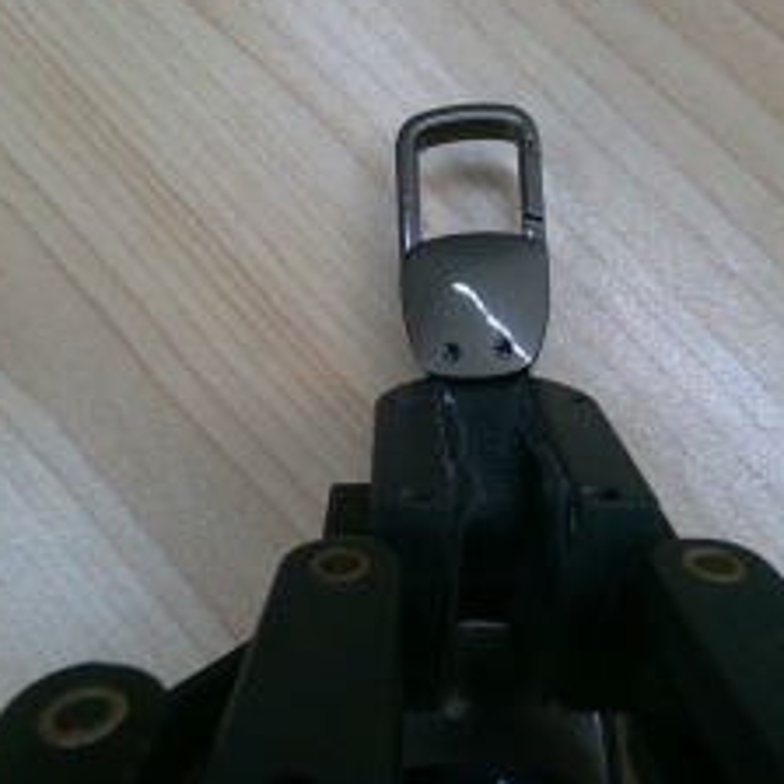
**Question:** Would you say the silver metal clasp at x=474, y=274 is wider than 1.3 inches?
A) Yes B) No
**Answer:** B)

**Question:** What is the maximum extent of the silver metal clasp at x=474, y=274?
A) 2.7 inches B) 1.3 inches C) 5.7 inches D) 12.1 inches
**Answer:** B)

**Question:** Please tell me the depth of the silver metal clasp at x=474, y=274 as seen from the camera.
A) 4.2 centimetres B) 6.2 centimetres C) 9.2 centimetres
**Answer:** C)

